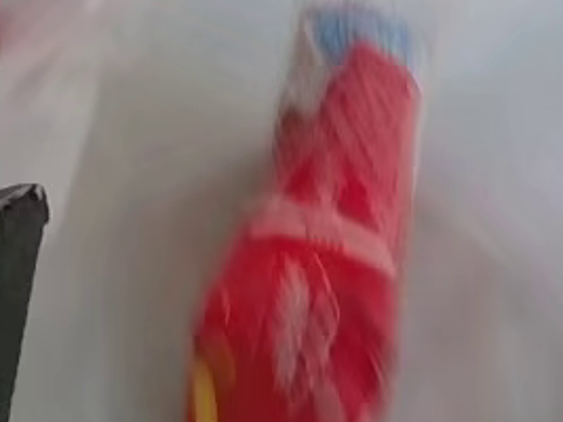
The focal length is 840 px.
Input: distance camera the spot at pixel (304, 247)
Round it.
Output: 18 cm
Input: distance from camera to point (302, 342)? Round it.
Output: 18 cm
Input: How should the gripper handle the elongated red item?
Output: It should grasp the item gently around its narrower part and avoid squeezing it hard, as its contents are unclear.
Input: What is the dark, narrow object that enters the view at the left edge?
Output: It appears to be a finger of the gripper.
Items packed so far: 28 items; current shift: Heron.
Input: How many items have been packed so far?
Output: 28 items
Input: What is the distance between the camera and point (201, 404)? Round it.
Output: 18 cm
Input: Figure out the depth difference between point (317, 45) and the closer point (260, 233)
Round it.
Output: 3 cm
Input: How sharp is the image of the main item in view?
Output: The item is heavily blurred, so its fine details and any markings cannot be made out.
